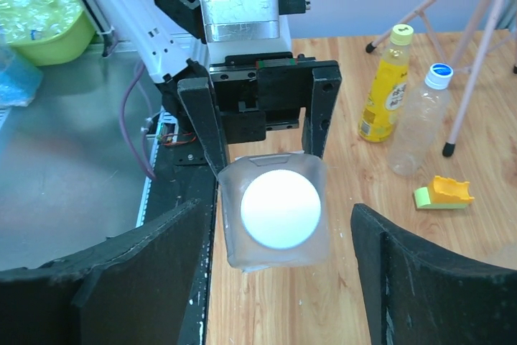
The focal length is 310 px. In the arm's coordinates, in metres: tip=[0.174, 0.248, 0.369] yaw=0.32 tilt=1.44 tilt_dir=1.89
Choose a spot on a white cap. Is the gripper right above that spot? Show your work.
White cap: at (280, 199)
Going straight down, the gripper lands at: (276, 208)
Error right in the picture ≈ 0.002 m
Error up in the picture ≈ 0.002 m
Picture right, in the arm's axes = (cos(yaw), sin(yaw)) = (cos(0.32), sin(0.32)) = (0.949, 0.315)
Picture up, in the arm's axes = (-sin(yaw), cos(yaw)) = (-0.315, 0.949)
Move = error right · picture right + error up · picture up = 0.002 · (0.949, 0.315) + 0.002 · (-0.315, 0.949) = (0.001, 0.003) m
Target = tip + move = (0.174, 0.248) + (0.001, 0.003) = (0.175, 0.251) m
Distance to move = √(0.001² + 0.003²) = 0.003 m
Lined up (within 0.02 m)? 0.003 < 0.02, so yes
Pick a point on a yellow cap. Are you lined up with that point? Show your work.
Yellow cap: at (401, 36)
Going straight down, the gripper lands at: (276, 208)
Error right in the picture ≈ 0.166 m
Error up in the picture ≈ 0.329 m
Picture right, in the arm's axes = (cos(yaw), sin(yaw)) = (cos(0.32), sin(0.32)) = (0.949, 0.315)
Picture up, in the arm's axes = (-sin(yaw), cos(yaw)) = (-0.315, 0.949)
Move = error right · picture right + error up · picture up = 0.166 · (0.949, 0.315) + 0.329 · (-0.315, 0.949) = (0.054, 0.365) m
Target = tip + move = (0.174, 0.248) + (0.054, 0.365) = (0.228, 0.613) m
Distance to move = √(0.054² + 0.365²) = 0.369 m
Lined up (within 0.02 m)? 0.369 ≥ 0.02, so no
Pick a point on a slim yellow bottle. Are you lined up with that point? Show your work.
Slim yellow bottle: at (380, 114)
Going straight down, the gripper lands at: (276, 208)
Error right in the picture ≈ 0.166 m
Error up in the picture ≈ 0.305 m
Picture right, in the arm's axes = (cos(yaw), sin(yaw)) = (cos(0.32), sin(0.32)) = (0.949, 0.315)
Picture up, in the arm's axes = (-sin(yaw), cos(yaw)) = (-0.315, 0.949)
Move = error right · picture right + error up · picture up = 0.166 · (0.949, 0.315) + 0.305 · (-0.315, 0.949) = (0.061, 0.342) m
Target = tip + move = (0.174, 0.248) + (0.061, 0.342) = (0.235, 0.590) m
Distance to move = √(0.061² + 0.342²) = 0.347 m
Lined up (within 0.02 m)? 0.347 ≥ 0.02, so no
